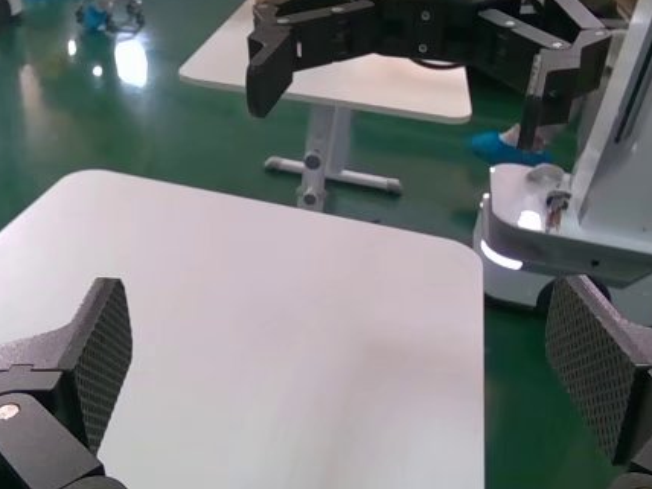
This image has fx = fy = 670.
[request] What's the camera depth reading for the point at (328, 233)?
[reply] Approx. 88.1cm.
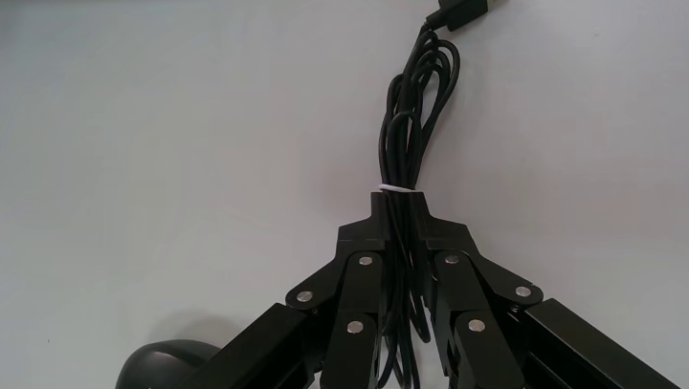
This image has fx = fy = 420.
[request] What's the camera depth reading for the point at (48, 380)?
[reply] Approx. 26.3cm.
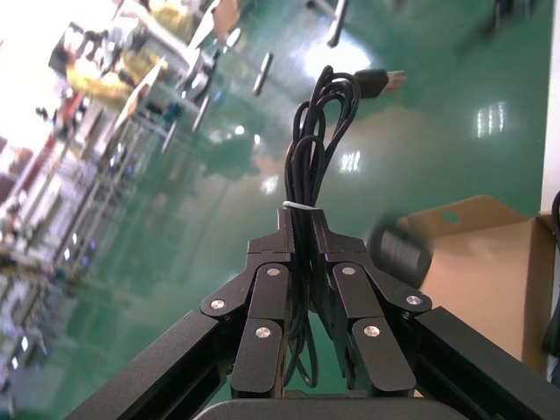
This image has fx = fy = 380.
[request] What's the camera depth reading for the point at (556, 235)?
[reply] Approx. 37.6cm.
